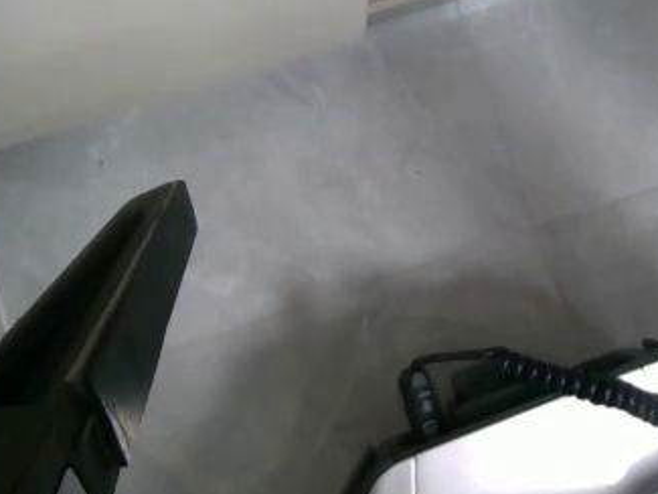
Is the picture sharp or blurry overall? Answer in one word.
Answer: Blurry
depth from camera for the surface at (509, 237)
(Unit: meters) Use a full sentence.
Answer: The distance from the camera to the surface at (509, 237) comes out to 0.702 metres.
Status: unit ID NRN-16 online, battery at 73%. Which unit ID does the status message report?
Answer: The status message reports unit ID NRN-16.
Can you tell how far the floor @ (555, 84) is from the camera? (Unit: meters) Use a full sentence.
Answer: The floor @ (555, 84) lies at roughly 0.715 metres from the camera.
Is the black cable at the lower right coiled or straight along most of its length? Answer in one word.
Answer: Coiled
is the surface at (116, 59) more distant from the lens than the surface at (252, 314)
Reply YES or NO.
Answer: NO
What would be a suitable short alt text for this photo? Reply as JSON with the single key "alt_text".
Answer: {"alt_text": "A dark pointed gripper finger and a black coiled cable above a grey floor"}
